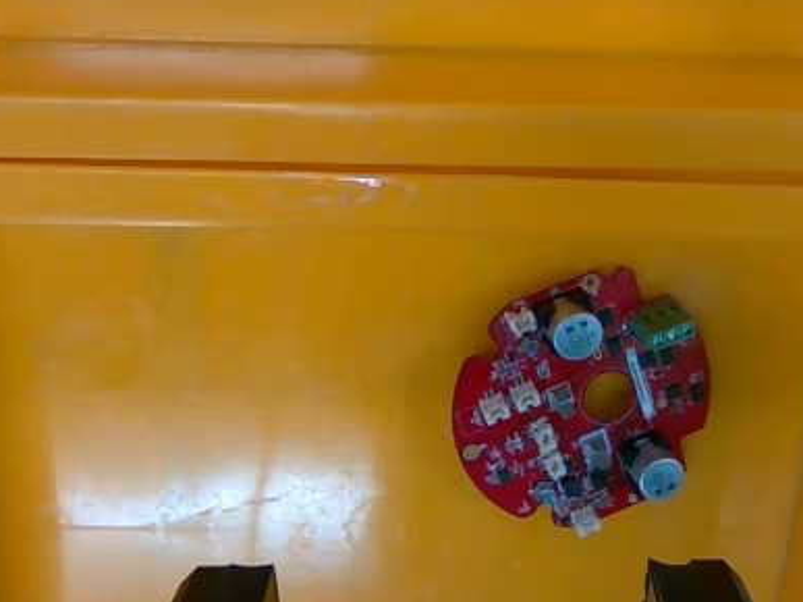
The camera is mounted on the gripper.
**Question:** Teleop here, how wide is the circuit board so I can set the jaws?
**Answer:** about 9.0 centimeters

